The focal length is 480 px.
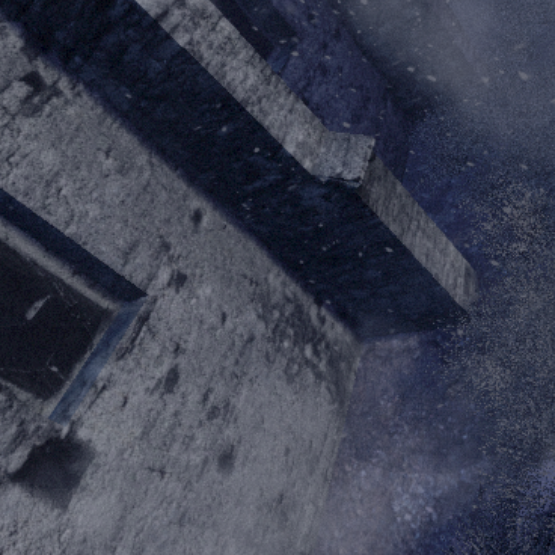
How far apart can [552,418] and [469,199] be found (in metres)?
2.94

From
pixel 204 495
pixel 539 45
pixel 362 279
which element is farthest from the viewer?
pixel 539 45

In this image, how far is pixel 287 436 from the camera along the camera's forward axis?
16.0 ft

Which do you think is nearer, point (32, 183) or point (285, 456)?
point (32, 183)

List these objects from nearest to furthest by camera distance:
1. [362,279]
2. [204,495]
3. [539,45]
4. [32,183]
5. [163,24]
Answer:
[163,24]
[32,183]
[204,495]
[362,279]
[539,45]

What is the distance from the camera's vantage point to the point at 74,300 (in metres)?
4.08

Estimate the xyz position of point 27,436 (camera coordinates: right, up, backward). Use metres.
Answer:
(-1.56, -0.96, -3.38)

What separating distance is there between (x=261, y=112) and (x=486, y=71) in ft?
16.6

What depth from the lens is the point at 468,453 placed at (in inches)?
170

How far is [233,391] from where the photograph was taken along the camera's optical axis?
4.53 meters

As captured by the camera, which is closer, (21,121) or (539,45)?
(21,121)

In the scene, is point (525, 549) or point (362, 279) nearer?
point (525, 549)

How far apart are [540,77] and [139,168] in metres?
5.37

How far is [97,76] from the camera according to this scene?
3862 millimetres

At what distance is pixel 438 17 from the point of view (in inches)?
255

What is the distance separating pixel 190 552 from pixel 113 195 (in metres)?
2.79

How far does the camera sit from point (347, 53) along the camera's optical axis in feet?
23.1

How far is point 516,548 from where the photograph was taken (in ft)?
11.2

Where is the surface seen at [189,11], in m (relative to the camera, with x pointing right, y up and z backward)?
(-0.67, 2.03, -3.45)

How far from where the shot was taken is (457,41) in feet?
22.1

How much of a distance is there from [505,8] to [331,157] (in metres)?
6.76

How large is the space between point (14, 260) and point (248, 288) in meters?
2.00

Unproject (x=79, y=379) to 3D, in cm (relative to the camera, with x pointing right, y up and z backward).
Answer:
(-148, -72, -393)
